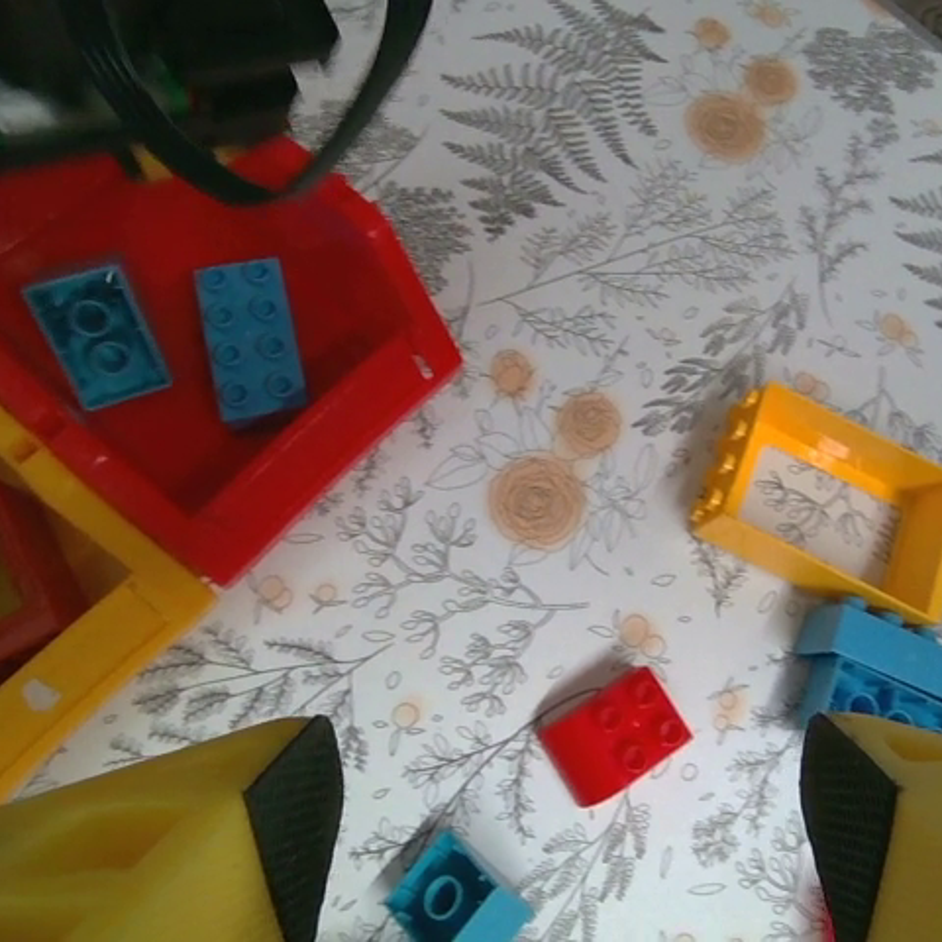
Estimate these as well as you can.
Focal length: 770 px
**Needed: the hand-frame displacement taking the fingertips to the small blue brick located at column 456, row 895. Give it in meters. A rough figure will do.**
0.04 metres left; 0.17 metres down; 0.10 metres forward

**Determine if the end effector, advanced 0.3 metres along its pointing direction, would still be short of the red brick located at column 615, row 734. Answer yes or no.**
no

**How far should the hand move laterally to line up with the light blue brick located at column 889, row 678? Give it in meters. A rough figure will do.**
0.13 metres right

